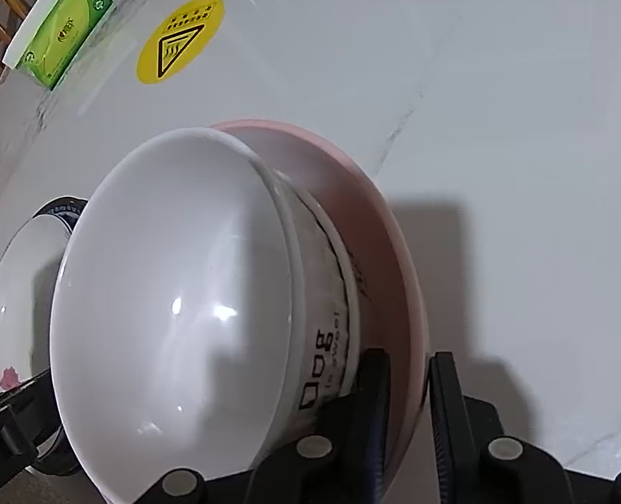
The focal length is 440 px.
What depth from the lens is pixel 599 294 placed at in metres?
0.15

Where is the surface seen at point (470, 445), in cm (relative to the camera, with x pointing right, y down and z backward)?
(3.0, 3.9, -7.7)

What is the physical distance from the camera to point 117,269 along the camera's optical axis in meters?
0.16

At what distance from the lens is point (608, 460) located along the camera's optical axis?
0.426 ft

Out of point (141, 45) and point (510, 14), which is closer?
point (510, 14)

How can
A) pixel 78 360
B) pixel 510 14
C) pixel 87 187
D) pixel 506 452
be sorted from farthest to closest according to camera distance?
pixel 87 187
pixel 510 14
pixel 78 360
pixel 506 452

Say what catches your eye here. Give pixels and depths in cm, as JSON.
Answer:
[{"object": "white bowl", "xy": [178, 310], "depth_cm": 17.0}, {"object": "white marble table", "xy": [592, 110], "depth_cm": 16.9}]

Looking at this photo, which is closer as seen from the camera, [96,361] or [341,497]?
[341,497]

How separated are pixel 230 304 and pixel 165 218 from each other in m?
0.04

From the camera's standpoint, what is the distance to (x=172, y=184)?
0.491ft

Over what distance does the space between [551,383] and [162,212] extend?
165mm

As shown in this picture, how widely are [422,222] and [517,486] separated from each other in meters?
0.14

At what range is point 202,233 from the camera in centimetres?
16.6

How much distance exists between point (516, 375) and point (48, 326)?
1.089ft

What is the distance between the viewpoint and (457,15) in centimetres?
21.9

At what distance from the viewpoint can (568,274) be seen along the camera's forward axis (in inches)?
6.22

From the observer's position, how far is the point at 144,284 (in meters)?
0.16

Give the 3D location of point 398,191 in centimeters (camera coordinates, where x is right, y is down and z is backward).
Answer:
(4.2, -2.9, -20.5)
